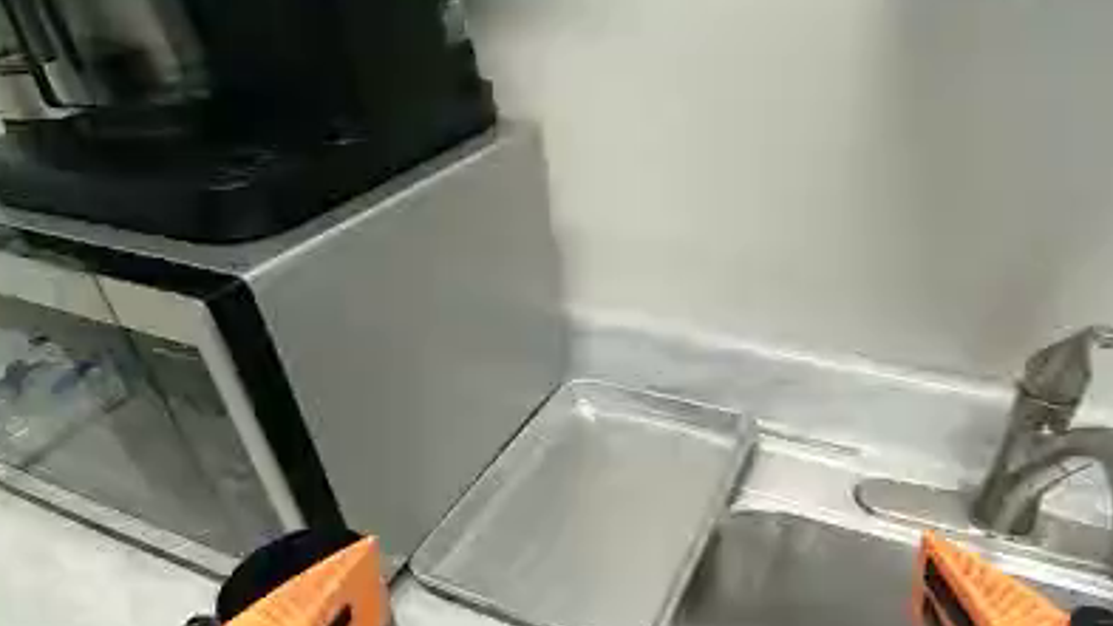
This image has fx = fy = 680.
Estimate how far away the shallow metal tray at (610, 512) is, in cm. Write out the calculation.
Real span ≈ 23.0 cm
Edge pixels: (498, 459), (698, 555)
Span in the image = √((698 − 498)² + (555 − 459)²) = 222 px
Distance = focal length × real span / span in the image = 680 × 23.0 / 222 = 70.5 cm
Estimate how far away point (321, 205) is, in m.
0.45
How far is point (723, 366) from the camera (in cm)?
75.9
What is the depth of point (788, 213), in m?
0.66
